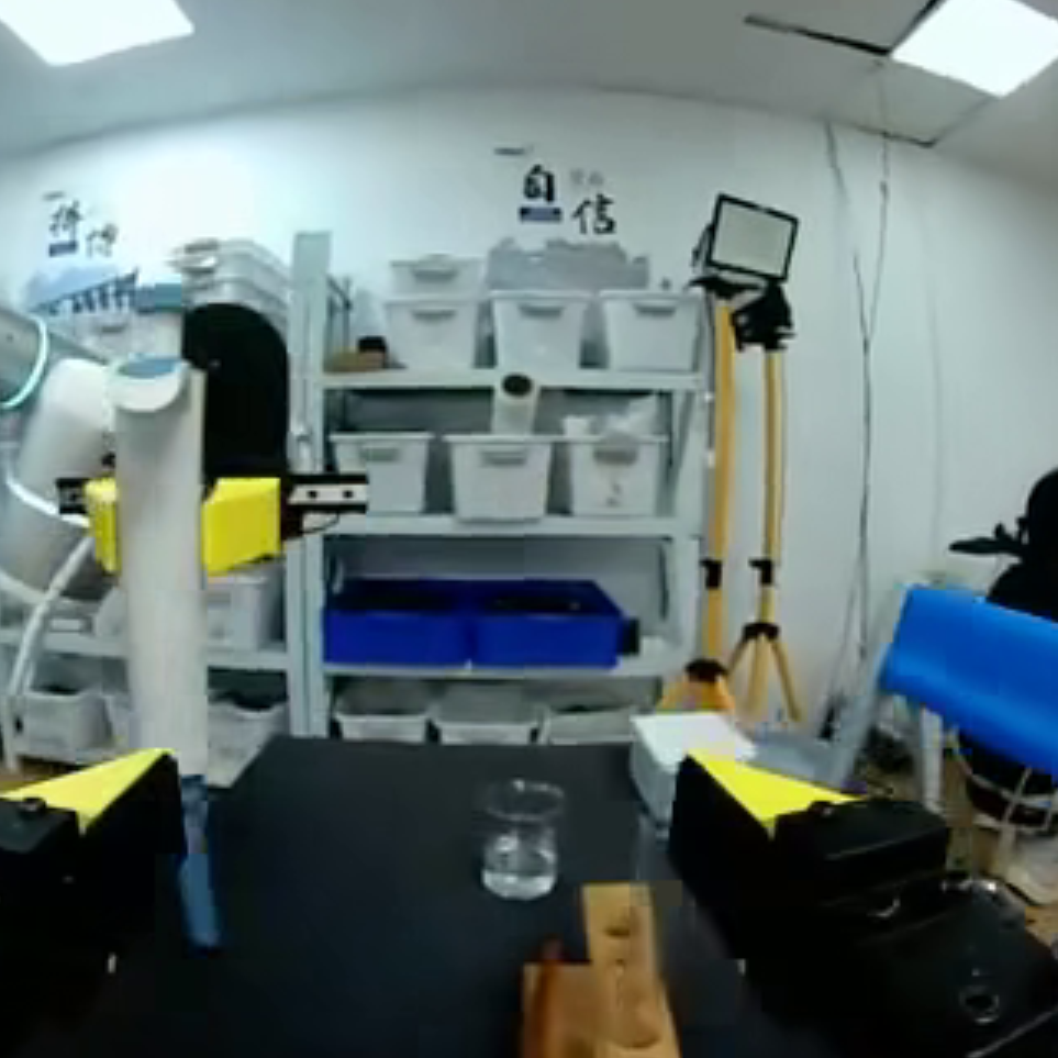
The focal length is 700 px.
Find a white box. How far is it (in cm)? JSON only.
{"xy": [496, 469], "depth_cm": 186.1}
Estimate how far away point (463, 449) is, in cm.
185.7
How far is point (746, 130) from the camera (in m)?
2.300
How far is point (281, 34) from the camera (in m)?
1.973
